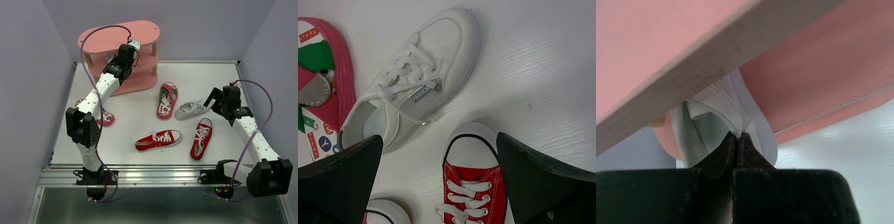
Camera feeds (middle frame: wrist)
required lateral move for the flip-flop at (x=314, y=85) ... left
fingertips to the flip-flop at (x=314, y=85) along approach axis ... 12.7cm
